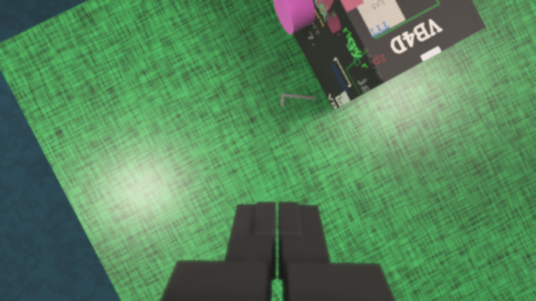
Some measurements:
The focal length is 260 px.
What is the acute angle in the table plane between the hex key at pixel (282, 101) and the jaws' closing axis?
Approximately 4°
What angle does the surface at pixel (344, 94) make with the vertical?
Approximately 0°
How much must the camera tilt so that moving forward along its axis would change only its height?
Approximately 2°
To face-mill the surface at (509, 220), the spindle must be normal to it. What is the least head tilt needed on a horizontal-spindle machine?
Approximately 90°
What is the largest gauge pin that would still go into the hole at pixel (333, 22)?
Approximately 18 millimetres
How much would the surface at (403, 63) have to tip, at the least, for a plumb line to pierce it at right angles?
Approximately 0°
